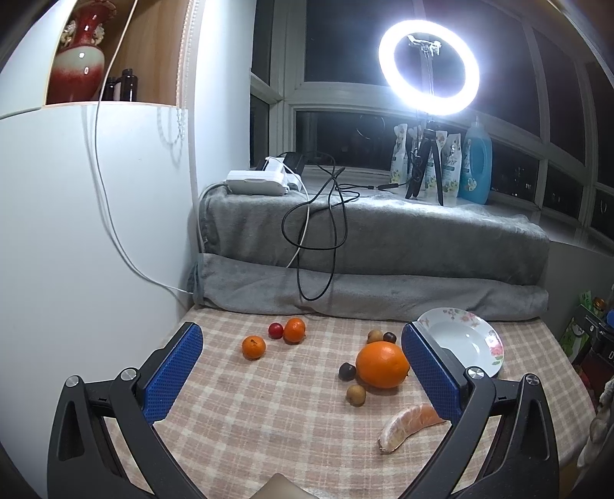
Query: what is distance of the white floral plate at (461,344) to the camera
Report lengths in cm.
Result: In this image, the depth of the white floral plate at (461,344) is roughly 32.1 cm.
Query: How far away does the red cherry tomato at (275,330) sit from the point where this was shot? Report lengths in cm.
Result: The z-distance from the camera to the red cherry tomato at (275,330) is 36.8 cm.
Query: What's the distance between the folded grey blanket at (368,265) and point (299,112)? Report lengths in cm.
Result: Going straight from the folded grey blanket at (368,265) to point (299,112) covers 97.1 cm.
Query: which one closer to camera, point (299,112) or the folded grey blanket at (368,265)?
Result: Of point (299,112) and the folded grey blanket at (368,265), the lower depth value goes to the folded grey blanket at (368,265).
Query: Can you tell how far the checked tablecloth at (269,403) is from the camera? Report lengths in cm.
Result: The checked tablecloth at (269,403) has a depth from the camera of 25.4 cm.
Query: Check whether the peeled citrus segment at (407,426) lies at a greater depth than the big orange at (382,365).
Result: No
